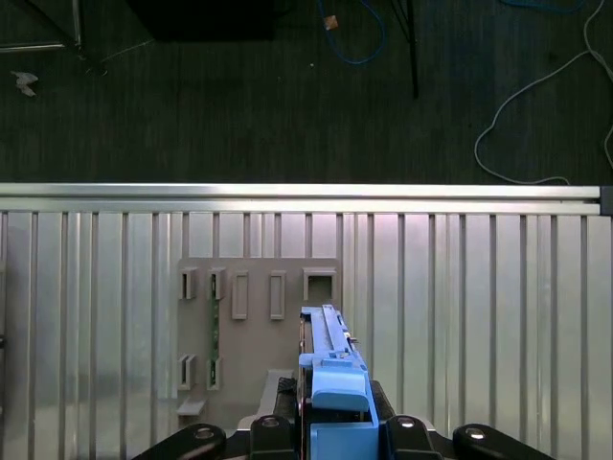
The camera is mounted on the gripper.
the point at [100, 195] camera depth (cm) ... 48.7
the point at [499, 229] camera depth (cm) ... 48.9
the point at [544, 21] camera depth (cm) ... 131.9
